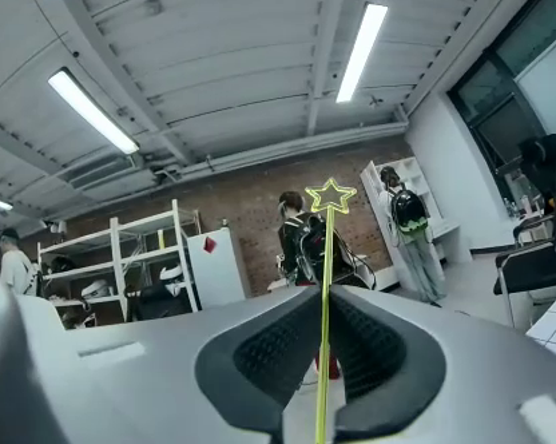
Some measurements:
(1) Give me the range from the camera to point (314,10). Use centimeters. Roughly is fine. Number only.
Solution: 117
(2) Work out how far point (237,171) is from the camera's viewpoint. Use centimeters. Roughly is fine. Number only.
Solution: 325
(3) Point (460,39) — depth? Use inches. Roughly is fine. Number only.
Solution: 47
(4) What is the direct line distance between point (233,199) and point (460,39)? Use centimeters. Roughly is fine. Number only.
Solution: 394
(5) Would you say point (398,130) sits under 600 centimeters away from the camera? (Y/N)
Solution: Y
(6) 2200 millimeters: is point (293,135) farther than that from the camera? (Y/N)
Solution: Y
